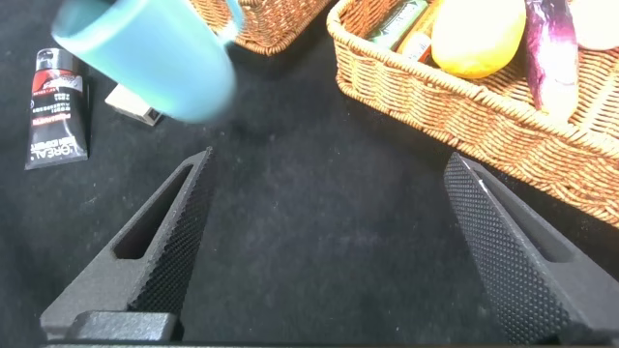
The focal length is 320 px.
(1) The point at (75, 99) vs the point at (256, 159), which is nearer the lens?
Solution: The point at (256, 159)
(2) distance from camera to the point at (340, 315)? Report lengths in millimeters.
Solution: 215 millimeters
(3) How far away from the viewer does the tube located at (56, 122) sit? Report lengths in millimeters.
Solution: 324 millimeters
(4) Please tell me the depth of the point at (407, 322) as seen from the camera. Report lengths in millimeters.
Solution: 205 millimeters
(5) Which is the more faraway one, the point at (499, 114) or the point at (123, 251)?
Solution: The point at (499, 114)
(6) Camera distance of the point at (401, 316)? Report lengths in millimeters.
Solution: 208 millimeters
